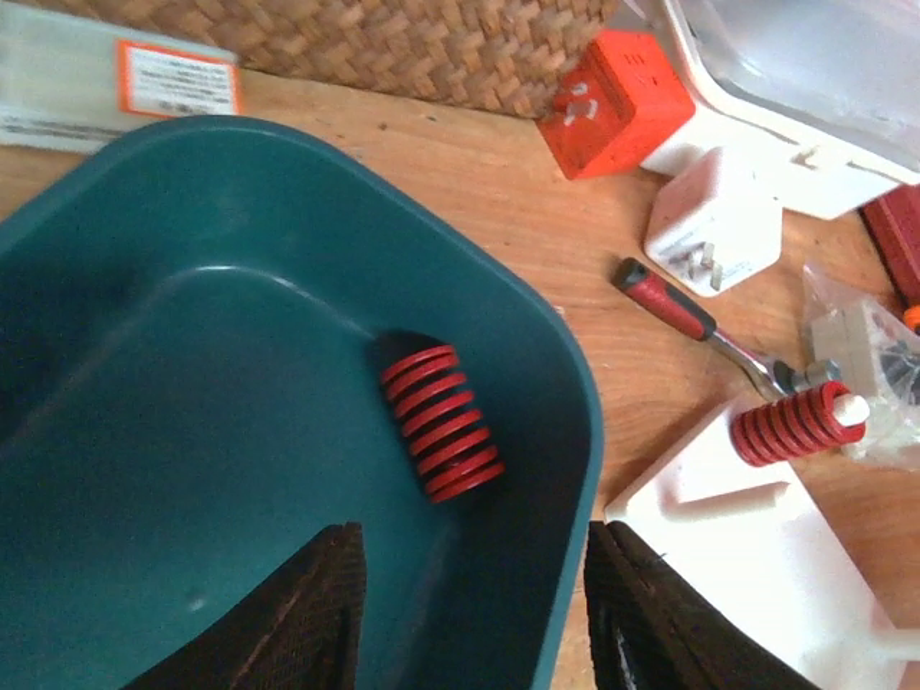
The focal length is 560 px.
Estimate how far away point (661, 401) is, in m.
0.298
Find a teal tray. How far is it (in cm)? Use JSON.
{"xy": [568, 374], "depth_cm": 19.2}
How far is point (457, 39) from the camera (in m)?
0.252
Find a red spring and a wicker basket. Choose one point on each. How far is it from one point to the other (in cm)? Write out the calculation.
Red spring: pixel (442, 421), depth ≈ 20.4 cm
Wicker basket: pixel (417, 43), depth ≈ 25.0 cm
Offset across the image ≈ 16.4 cm
Depth offset = 25.0 - 20.4 = 4.6 cm
Total distance = √(offset across the image² + depth offset²) = √(16.4² + 4.6²) = 17.0 cm
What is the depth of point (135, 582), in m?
0.158
